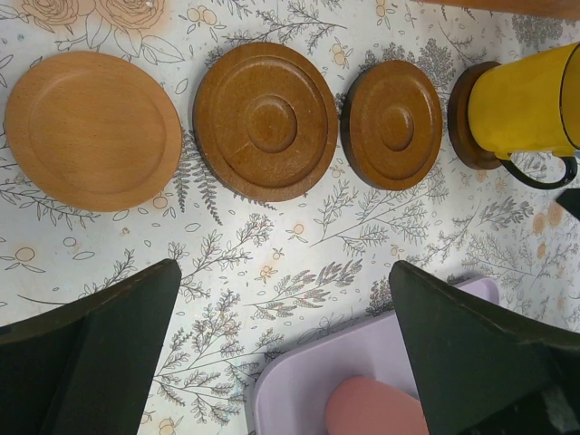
**How far off is point 365,277 from whoever took this picture (centimeters)? Digits only.**
31.8

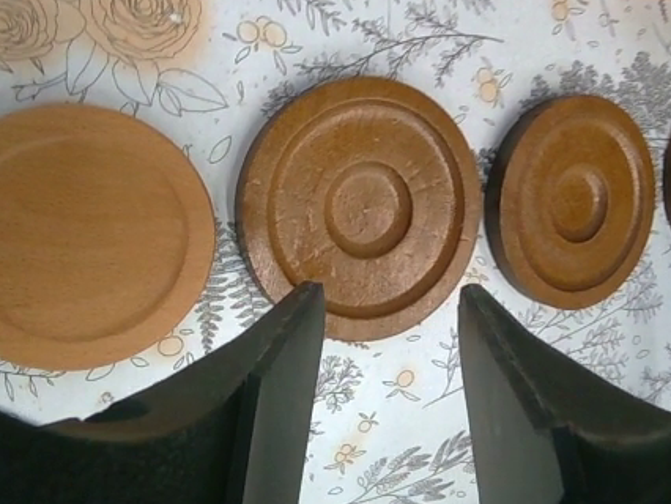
**How far off is point 293,284 from whoever took this picture (centimeters)? Digits only.**
24.4

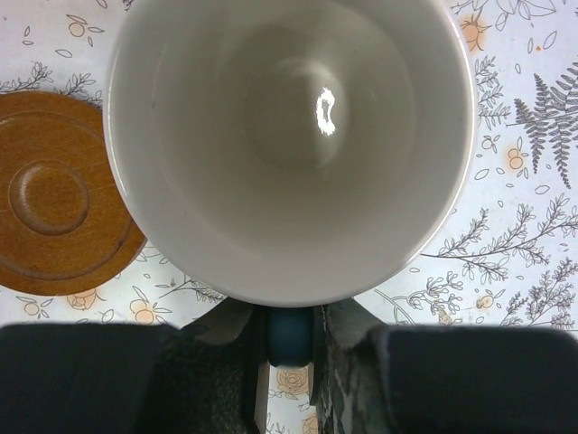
**How far off is point 463,162 from whoever took this picture (centimeters)? Digits only.**
8.6

